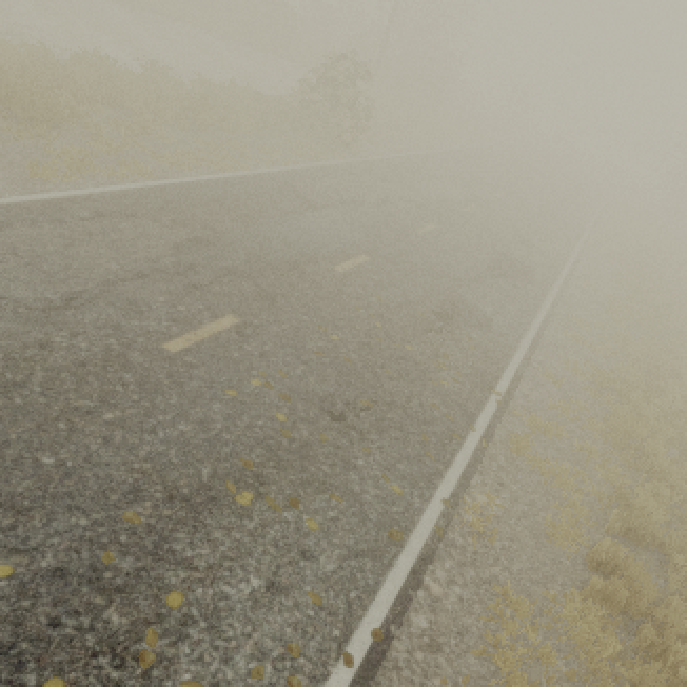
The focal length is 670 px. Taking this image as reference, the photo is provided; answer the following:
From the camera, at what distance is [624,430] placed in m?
11.4

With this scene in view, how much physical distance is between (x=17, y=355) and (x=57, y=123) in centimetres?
857

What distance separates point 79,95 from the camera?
16320 mm

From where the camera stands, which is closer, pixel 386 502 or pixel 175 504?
pixel 175 504

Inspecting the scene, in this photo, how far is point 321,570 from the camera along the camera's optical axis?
6025 millimetres

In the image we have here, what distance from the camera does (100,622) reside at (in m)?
4.72

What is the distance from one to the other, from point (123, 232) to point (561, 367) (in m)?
8.73

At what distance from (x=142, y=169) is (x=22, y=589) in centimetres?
1034

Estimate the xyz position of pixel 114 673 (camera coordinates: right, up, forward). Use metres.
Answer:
(-1.56, -2.26, 4.43)

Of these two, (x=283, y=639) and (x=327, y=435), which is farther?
(x=327, y=435)

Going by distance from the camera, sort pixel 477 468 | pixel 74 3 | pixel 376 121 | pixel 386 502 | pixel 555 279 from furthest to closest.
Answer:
pixel 376 121 > pixel 74 3 > pixel 555 279 > pixel 477 468 > pixel 386 502

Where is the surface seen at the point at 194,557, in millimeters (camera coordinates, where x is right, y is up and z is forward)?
(-1242, -1824, 5568)

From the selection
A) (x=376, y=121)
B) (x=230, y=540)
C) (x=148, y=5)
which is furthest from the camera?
(x=148, y=5)

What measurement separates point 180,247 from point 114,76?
31.4 ft

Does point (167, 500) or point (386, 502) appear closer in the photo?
point (167, 500)

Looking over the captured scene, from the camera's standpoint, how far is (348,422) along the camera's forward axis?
27.4 feet

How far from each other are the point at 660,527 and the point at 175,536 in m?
6.89

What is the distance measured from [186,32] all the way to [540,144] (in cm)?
3148

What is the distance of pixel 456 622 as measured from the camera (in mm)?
6328

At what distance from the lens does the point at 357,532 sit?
668cm

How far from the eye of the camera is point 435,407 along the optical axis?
9.68 meters

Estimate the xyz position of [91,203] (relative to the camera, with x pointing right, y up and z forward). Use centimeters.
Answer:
(-383, 204, 1116)
